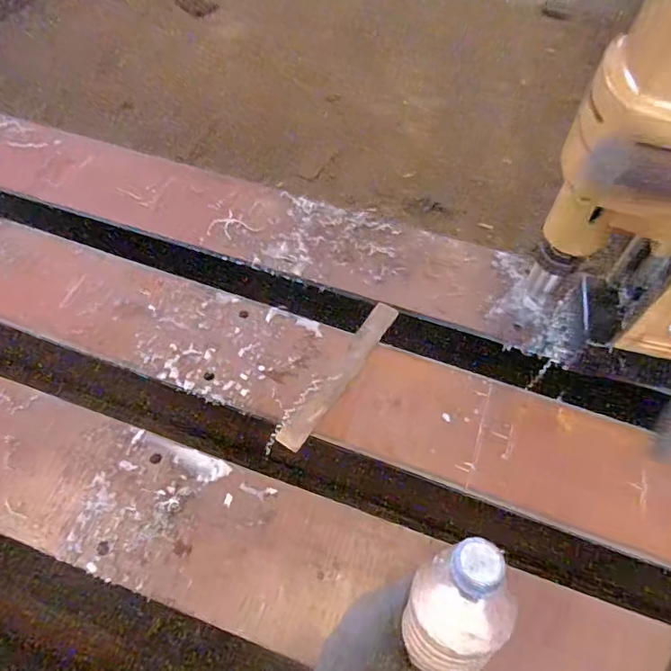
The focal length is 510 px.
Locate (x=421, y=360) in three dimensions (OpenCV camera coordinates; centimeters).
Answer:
(11.1, 3.2, 66.1)

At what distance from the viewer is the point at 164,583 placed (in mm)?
502

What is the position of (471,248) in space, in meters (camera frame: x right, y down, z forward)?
(0.197, -0.126, 0.740)

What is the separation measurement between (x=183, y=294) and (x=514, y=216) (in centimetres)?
48.0

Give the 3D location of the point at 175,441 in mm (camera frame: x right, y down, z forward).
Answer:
(-183, 121, 586)

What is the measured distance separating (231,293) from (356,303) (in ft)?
0.558

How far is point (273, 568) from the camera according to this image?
1.698 ft

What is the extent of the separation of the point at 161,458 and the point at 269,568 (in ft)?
0.552

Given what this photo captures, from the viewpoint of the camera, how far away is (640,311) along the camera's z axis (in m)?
0.532

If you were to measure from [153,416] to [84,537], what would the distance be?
14.2 centimetres

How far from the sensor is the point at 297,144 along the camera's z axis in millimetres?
814

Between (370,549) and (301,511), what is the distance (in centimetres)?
8.1

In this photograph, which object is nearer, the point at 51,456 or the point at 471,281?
the point at 51,456

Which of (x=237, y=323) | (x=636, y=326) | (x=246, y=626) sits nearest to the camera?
(x=246, y=626)

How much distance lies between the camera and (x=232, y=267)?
716 mm

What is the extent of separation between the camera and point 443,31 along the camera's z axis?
2.355ft

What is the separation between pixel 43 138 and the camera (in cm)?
83.5

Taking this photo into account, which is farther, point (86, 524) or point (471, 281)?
point (471, 281)

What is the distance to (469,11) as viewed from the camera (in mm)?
694

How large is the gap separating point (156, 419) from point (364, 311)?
292 millimetres

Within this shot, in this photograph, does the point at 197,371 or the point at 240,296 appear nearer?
the point at 197,371

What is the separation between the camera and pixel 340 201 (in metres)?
0.874

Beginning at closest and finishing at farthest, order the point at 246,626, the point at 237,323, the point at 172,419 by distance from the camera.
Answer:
the point at 246,626 < the point at 172,419 < the point at 237,323
